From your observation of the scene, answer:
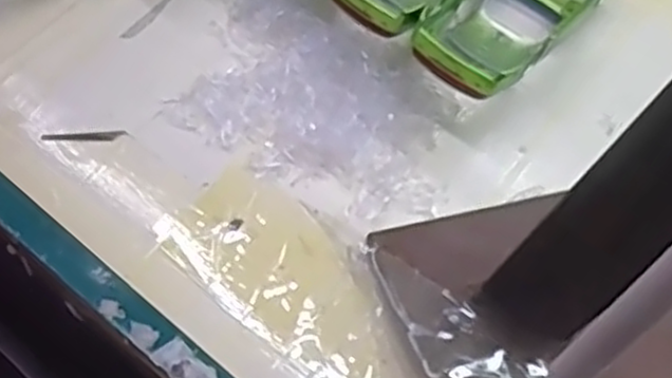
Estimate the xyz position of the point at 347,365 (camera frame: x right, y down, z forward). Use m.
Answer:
(0.003, 0.072, 0.319)

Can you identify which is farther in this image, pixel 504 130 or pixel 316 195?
pixel 504 130

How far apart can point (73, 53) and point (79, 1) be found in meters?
0.037

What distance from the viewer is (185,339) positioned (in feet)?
1.018

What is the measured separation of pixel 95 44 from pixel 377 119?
0.481 feet

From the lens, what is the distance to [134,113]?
36.0 centimetres

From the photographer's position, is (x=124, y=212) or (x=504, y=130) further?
(x=504, y=130)

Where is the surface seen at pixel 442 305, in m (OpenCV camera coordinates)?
(0.041, 0.048, 0.328)

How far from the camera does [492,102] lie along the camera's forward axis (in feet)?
1.310

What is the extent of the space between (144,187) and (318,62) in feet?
0.352

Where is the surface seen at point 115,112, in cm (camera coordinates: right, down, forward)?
(-10.7, -3.8, 35.8)

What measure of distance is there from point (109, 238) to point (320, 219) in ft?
0.314

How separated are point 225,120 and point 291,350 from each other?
0.115 m

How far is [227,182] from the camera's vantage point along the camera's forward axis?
351 mm

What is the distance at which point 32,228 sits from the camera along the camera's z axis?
1.051 ft

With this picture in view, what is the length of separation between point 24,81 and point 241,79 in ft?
0.352

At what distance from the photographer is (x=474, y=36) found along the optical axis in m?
0.414

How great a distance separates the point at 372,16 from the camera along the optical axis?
1.230 feet

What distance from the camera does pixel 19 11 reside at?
1.240 feet

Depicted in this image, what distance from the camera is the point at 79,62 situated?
1.204 ft
